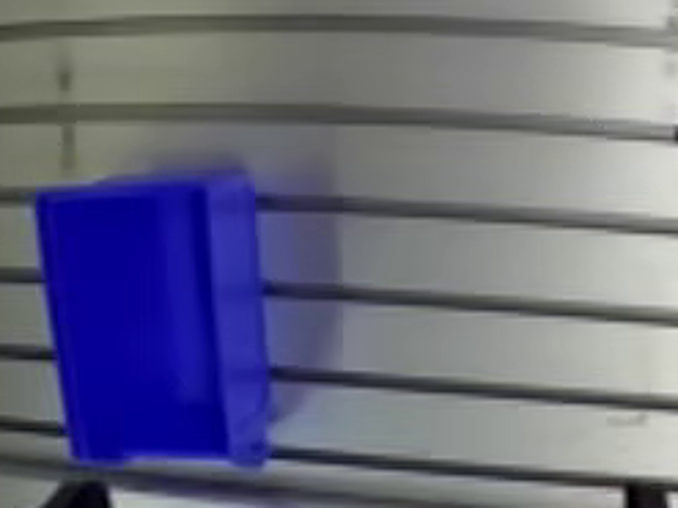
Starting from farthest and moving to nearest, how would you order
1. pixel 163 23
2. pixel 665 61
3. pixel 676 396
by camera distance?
pixel 163 23 > pixel 676 396 > pixel 665 61

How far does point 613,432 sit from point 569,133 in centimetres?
16.8

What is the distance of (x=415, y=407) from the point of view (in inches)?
23.44

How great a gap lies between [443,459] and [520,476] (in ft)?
0.149

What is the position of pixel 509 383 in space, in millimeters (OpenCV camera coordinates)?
(95, 72, 579)

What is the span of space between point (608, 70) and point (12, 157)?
35.5cm

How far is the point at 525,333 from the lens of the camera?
0.571 metres

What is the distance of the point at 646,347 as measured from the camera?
55.6cm

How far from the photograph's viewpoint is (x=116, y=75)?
600 mm

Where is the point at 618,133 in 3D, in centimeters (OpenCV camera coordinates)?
(14.6, -6.5, 54.2)

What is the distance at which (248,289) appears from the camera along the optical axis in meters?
0.580

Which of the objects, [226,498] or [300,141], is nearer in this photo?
[300,141]

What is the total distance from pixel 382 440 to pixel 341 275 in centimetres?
9.9

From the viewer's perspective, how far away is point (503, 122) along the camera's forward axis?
0.557 meters

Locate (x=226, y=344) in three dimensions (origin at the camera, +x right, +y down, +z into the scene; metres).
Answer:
(-0.059, 0.046, 0.545)

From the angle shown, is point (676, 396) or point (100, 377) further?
point (100, 377)

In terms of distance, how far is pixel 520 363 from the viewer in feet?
1.889

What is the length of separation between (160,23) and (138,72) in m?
0.031

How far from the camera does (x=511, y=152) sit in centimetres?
55.4

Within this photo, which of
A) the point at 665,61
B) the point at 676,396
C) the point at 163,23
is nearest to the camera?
the point at 665,61

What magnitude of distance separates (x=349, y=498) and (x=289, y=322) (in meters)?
0.112

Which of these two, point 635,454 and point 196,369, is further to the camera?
point 196,369

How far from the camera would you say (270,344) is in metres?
0.609
